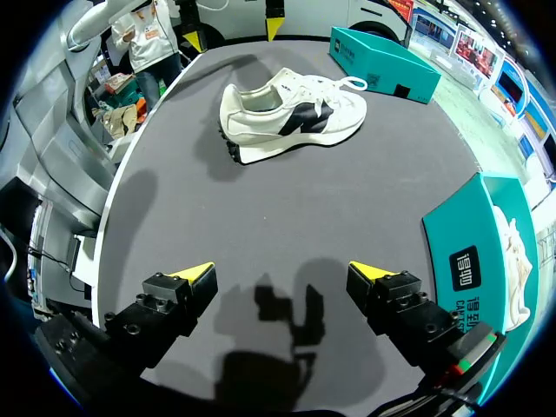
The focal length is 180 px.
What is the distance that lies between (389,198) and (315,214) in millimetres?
131

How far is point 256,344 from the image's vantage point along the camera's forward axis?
177 millimetres

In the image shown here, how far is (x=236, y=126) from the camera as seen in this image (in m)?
0.25

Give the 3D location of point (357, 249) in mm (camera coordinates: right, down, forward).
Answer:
(104, 69, 232)

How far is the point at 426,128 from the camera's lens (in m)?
0.36

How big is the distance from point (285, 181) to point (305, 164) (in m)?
0.05

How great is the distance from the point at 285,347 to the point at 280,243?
0.14m

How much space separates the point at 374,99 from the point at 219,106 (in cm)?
41.6

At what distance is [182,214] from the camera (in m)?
0.26

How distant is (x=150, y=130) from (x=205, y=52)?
0.72 metres

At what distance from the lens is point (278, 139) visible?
28.5 centimetres

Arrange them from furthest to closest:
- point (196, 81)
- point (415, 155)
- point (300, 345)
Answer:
point (196, 81) → point (415, 155) → point (300, 345)

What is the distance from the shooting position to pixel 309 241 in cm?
24.1

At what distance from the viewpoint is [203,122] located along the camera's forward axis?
0.37 m

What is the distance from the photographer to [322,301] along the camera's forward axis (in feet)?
0.67

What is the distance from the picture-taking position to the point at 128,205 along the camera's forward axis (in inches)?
10.85

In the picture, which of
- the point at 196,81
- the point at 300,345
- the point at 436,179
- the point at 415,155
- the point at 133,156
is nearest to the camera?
the point at 300,345

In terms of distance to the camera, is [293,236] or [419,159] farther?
[419,159]

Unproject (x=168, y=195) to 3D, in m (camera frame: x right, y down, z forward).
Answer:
(-0.199, -0.008, 0.282)

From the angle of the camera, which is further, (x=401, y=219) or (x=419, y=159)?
(x=419, y=159)

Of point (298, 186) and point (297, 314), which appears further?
point (298, 186)

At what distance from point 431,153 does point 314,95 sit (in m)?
0.32

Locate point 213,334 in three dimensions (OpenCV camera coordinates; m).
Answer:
(-0.090, 0.176, 0.182)
